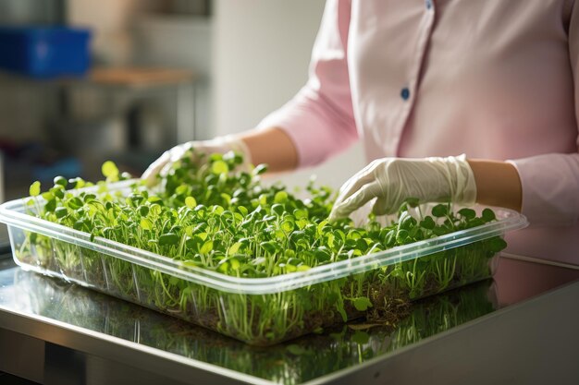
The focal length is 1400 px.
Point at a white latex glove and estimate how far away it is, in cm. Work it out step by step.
Pixel: (407, 184)
Edge pixels: (338, 195), (472, 174)
Size in the image = √((472 - 338)² + (195 - 174)²) = 136 px
Actual size ≈ 17.0 cm
Distance from the camera = focal length · actual size / size in the image = 1400 · 17.0 / 136 = 175.0 cm
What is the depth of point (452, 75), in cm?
196.8
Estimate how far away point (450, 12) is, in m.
1.970
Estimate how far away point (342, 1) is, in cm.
219.0
